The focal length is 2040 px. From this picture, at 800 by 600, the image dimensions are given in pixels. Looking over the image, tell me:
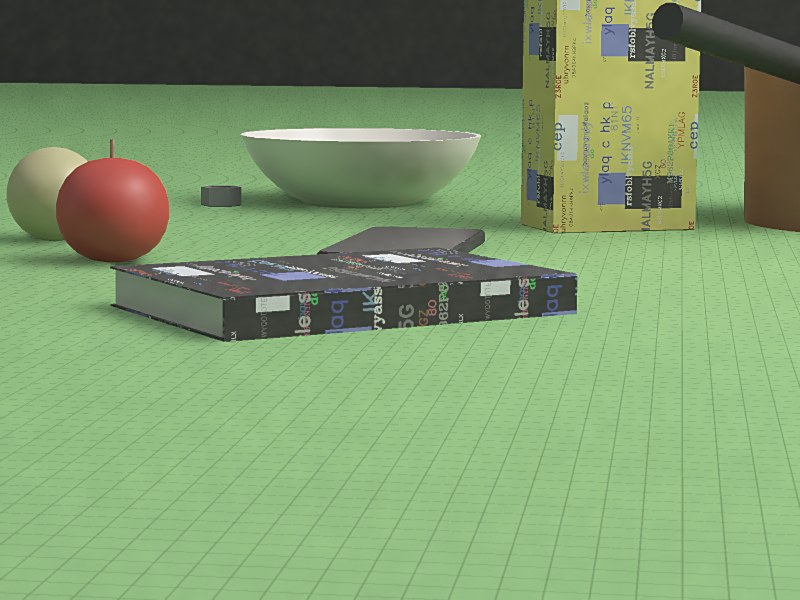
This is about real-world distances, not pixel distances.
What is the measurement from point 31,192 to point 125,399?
20.03 inches

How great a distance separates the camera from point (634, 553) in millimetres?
520

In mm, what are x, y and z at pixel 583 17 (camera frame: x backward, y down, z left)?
(-1292, -179, -116)

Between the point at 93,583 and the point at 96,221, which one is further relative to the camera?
the point at 96,221

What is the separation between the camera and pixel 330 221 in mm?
1374

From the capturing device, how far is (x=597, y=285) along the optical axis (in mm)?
1050

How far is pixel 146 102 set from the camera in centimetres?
332.3

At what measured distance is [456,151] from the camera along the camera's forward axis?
4.780 ft

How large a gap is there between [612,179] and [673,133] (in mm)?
51

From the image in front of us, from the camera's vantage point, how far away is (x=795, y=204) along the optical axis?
1326mm

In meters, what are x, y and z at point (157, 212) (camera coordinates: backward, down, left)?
(-1.117, -0.048, 0.132)

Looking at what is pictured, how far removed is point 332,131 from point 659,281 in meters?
0.563

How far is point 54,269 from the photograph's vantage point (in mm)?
1100

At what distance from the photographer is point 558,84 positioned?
1.293 meters

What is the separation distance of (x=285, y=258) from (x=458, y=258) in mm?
85

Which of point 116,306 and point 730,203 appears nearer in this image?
point 116,306

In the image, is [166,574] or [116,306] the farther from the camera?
[116,306]
